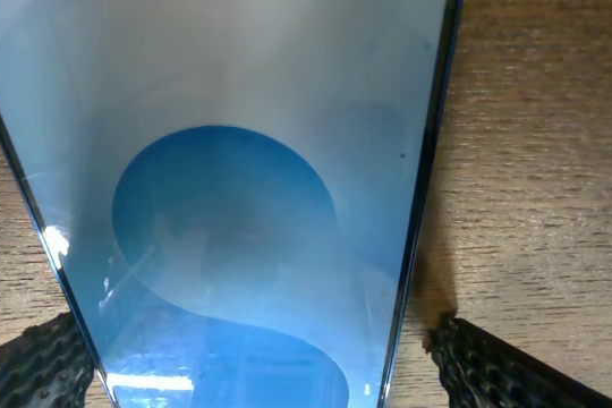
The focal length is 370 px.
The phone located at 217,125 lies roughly 5.7 centimeters from the fingertips.
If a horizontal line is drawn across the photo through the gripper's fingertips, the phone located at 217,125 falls above it.
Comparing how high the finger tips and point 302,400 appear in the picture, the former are higher.
